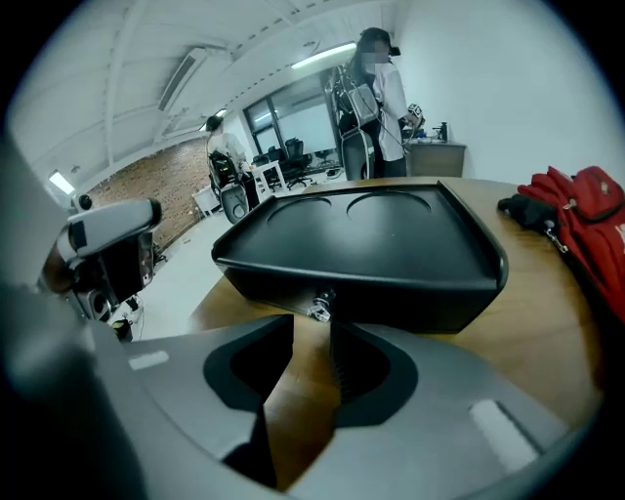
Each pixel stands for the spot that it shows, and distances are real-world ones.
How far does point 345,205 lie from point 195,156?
5534mm

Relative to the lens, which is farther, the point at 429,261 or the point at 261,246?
the point at 261,246

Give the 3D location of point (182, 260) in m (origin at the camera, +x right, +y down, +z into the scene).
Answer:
(-2.381, 0.277, 2.151)

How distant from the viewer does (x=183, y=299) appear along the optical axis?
1.377 meters

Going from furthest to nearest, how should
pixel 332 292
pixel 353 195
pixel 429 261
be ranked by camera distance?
pixel 353 195 > pixel 332 292 > pixel 429 261

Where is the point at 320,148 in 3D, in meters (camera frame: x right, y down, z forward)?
(0.187, -2.532, 3.493)

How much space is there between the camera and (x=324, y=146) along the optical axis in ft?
11.254

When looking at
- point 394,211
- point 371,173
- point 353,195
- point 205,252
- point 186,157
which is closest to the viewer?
point 394,211

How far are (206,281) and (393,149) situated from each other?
2.138 metres

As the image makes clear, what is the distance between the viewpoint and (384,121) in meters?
0.643

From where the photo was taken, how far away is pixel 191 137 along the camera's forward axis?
305.5 centimetres

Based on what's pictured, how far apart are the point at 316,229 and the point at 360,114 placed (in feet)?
2.886

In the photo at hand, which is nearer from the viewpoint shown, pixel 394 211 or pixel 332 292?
pixel 332 292

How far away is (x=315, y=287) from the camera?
0.102 metres

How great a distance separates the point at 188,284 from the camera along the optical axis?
155.0cm

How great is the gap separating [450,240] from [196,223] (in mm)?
5181

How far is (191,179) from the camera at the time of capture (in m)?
3.455

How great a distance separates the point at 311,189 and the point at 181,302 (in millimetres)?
1996

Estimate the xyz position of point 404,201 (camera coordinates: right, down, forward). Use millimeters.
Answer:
(95, -45, 136)

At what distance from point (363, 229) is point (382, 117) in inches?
37.20

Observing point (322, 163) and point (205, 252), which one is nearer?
point (205, 252)

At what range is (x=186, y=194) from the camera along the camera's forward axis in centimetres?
338.2

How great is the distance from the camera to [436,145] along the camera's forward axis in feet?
2.625
